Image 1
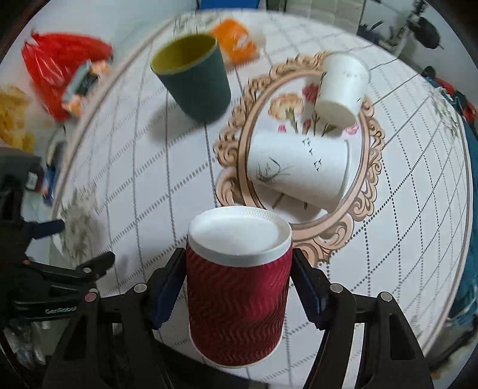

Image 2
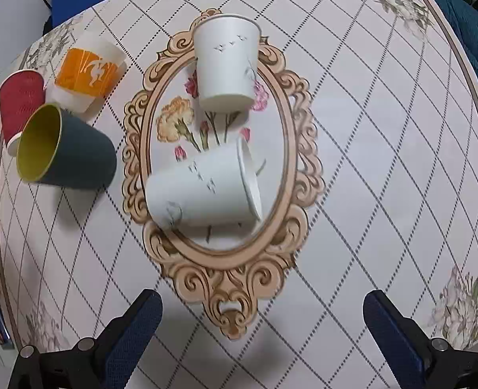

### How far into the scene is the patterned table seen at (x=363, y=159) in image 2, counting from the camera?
23.6 cm

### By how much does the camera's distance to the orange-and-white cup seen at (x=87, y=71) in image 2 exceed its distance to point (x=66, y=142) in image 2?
5.4 cm

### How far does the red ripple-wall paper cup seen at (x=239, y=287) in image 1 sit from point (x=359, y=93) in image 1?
23.8 cm

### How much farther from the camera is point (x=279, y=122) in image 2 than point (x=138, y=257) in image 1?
3.9 cm

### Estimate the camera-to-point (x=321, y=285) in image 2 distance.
22.5 cm

